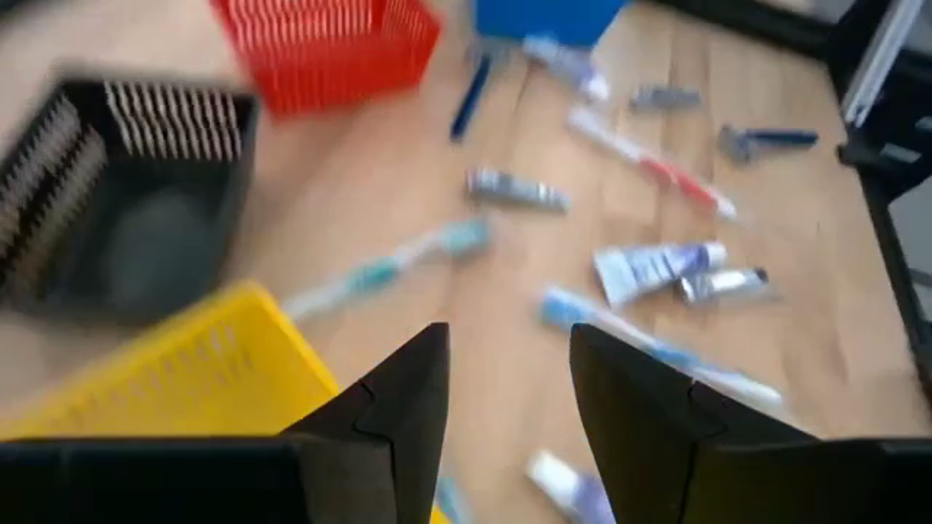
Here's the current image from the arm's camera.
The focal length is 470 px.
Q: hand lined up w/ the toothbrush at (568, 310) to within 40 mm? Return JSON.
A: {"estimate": false}
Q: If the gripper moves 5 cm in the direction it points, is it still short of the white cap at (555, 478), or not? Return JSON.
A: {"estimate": true}
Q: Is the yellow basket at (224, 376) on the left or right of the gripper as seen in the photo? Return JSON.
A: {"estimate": "left"}
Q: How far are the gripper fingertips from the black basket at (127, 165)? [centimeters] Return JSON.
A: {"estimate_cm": 31.8}
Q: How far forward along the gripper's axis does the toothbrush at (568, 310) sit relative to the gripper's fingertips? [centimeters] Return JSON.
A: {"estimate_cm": 16.9}
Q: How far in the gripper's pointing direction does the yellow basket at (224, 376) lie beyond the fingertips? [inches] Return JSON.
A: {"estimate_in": 4.0}
